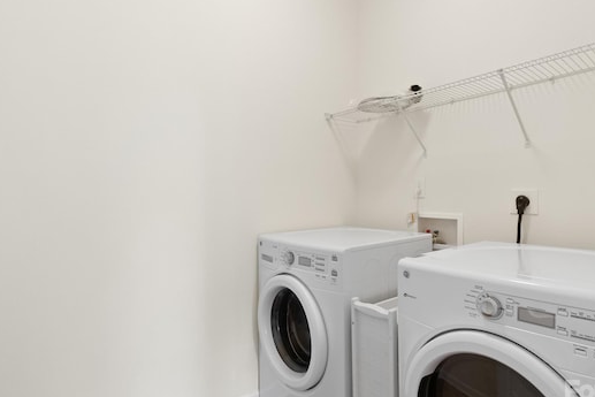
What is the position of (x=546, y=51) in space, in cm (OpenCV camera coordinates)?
(105, -62, 139)

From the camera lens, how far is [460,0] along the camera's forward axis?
67.5 inches

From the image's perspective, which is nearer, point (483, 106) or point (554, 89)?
point (554, 89)

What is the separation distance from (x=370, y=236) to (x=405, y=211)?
0.45 meters

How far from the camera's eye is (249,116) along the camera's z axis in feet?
5.94

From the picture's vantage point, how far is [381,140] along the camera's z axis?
7.02 ft

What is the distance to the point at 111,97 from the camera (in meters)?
1.42

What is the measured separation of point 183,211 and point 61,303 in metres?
0.56

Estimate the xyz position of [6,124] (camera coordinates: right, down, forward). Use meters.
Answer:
(-0.99, -0.25, 1.22)

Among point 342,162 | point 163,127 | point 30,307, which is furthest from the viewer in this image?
point 342,162

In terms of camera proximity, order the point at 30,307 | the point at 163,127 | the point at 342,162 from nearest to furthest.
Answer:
the point at 30,307 → the point at 163,127 → the point at 342,162

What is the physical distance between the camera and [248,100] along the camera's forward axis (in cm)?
181

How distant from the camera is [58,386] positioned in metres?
1.31

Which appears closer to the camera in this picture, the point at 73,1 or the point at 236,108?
the point at 73,1

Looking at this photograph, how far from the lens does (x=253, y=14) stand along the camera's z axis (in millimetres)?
1842

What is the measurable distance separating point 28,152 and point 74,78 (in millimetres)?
320

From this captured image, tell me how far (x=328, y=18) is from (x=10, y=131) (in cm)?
178

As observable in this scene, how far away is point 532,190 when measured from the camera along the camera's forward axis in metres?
1.43

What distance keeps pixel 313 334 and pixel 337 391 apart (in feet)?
0.76

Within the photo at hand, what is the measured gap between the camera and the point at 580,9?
1295 millimetres

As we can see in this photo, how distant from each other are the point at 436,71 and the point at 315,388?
1.68 metres

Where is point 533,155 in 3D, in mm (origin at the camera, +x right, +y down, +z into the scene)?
(1031, -186, 1435)

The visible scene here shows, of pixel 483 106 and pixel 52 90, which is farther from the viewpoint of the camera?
pixel 483 106
